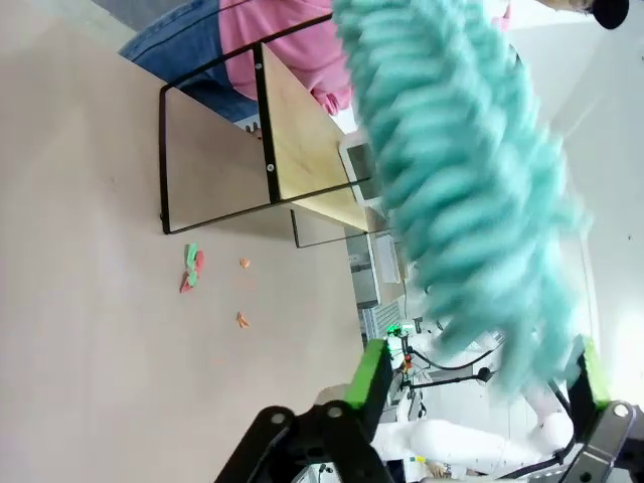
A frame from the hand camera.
camera range to pixel (28, 291)	0.260 m
pixel (26, 381) distance to camera	0.229 m
pixel (24, 317) to pixel (20, 333) dist	0.017 m
distance between pixel (18, 257) and pixel (29, 408)	0.140 m
line length pixel (61, 372) to pixel (28, 291)	0.086 m
camera-to-pixel (20, 333) distance	0.237 m
sensor-to-pixel (61, 372) distance	0.279 m
